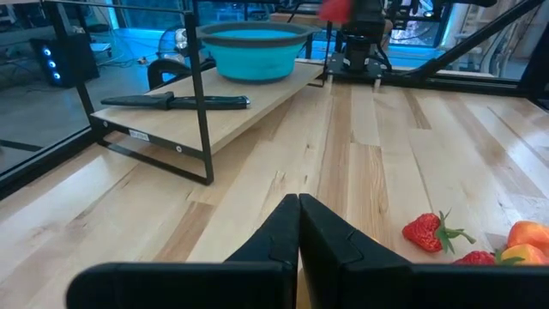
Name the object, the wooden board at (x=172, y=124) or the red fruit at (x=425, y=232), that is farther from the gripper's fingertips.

The wooden board.

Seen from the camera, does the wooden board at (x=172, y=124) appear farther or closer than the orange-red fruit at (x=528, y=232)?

Farther.

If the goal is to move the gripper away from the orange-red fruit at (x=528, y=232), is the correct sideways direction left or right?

Left.

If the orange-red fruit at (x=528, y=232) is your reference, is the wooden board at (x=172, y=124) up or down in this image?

Up.

